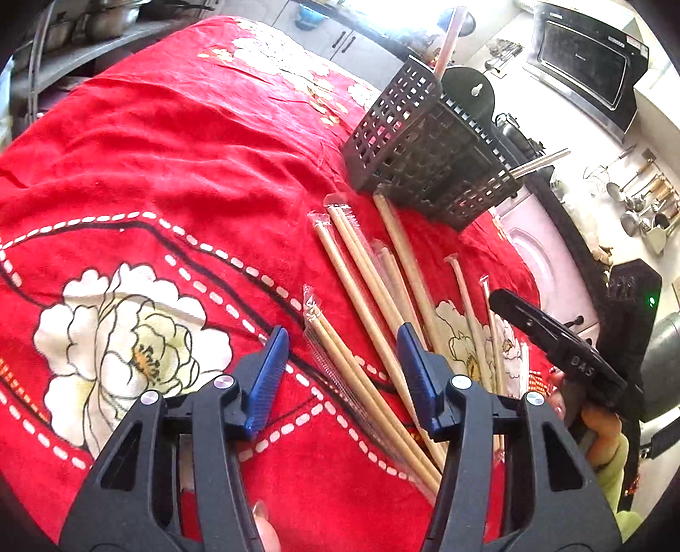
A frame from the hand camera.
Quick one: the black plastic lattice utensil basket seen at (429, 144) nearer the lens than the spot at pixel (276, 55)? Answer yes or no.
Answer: Yes
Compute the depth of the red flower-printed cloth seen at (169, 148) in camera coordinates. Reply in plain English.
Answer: Looks like 0.127 m.
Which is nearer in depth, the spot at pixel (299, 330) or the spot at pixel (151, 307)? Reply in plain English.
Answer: I'd say the spot at pixel (151, 307).
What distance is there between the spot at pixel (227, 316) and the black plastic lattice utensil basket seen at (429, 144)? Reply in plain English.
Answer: About 0.190 m, straight-line.
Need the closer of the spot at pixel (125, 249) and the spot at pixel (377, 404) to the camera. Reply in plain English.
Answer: The spot at pixel (125, 249) is nearer.
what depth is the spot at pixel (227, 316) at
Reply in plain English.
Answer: Roughly 0.107 m from the viewpoint.
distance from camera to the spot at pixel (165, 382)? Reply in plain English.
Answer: Looks like 0.075 m.
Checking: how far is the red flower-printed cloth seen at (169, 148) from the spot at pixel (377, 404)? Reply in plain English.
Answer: They're about 0.193 m apart.
